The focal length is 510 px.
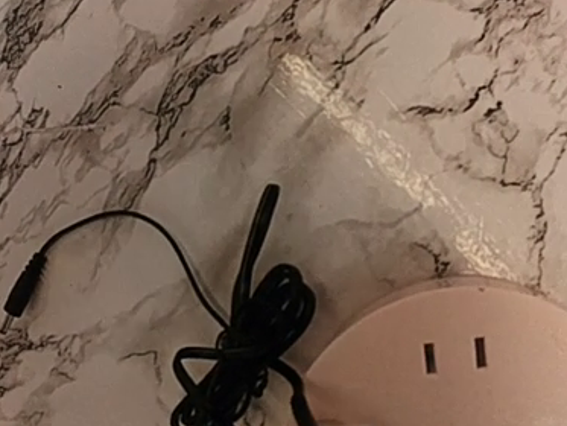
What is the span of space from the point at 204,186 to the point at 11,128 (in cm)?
9.7

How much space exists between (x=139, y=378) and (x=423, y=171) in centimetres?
12.0

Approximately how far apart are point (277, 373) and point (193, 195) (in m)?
0.06

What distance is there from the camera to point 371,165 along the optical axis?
154 millimetres

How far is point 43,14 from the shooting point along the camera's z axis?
0.642 ft

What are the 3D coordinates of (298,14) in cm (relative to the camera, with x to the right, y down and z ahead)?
(0.4, -6.6, 16.3)

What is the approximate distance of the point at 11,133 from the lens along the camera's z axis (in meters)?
0.20

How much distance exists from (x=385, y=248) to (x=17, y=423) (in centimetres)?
17.1

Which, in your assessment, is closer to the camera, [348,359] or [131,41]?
[348,359]

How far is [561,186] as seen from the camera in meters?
0.14

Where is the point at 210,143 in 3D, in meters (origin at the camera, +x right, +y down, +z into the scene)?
(-0.024, -0.023, 0.169)

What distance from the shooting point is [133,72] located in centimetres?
18.0

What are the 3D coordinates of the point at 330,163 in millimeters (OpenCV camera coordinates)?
(14, -15, 158)

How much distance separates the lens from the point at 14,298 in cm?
18.5

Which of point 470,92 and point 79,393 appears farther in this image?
point 79,393

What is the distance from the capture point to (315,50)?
6.34 inches

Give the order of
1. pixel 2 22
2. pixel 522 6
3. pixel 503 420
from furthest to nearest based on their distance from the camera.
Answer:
pixel 2 22 > pixel 522 6 > pixel 503 420

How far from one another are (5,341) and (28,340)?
0.048ft

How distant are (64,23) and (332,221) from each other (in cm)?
13.8

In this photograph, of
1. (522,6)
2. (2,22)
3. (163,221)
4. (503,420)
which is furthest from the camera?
(2,22)

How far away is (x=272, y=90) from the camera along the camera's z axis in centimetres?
16.4

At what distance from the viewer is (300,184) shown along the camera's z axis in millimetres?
160

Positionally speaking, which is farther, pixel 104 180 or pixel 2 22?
pixel 2 22
